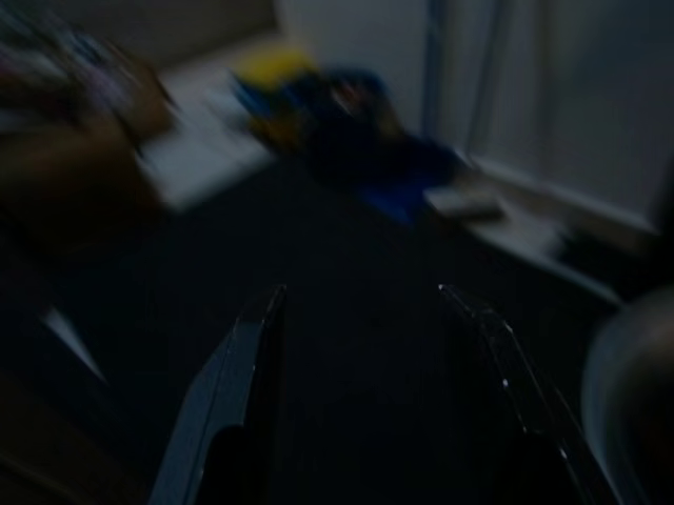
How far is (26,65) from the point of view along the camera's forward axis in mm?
1119

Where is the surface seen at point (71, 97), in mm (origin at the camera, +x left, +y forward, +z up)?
(694, 1086, 398)

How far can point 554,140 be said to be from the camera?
0.98m

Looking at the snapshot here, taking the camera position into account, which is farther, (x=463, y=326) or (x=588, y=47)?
(x=588, y=47)

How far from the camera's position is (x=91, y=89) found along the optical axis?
3.707 feet

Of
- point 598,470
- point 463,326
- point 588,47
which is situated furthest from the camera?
point 588,47

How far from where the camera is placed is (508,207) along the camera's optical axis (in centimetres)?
113.6

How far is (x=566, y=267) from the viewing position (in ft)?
3.22

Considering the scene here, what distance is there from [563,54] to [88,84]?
1158mm

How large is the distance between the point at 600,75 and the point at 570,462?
1009 millimetres

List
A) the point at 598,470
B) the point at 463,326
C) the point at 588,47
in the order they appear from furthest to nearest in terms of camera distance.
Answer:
1. the point at 588,47
2. the point at 463,326
3. the point at 598,470

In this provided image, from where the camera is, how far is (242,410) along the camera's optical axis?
0.221ft

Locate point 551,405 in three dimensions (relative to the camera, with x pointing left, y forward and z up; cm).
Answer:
(-3.5, 7.1, -2.5)

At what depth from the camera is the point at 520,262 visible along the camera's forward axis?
3.300 ft

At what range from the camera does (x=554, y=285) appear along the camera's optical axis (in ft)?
3.11

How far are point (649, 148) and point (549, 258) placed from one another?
0.980 ft

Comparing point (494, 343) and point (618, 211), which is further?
point (618, 211)

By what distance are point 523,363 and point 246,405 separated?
50 mm

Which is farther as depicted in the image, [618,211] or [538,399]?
[618,211]

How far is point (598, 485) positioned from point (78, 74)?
1.38m

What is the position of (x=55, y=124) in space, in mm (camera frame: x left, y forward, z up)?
(721, 1067, 322)

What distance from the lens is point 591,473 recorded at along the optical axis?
0.200 feet

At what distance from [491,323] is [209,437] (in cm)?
5.8
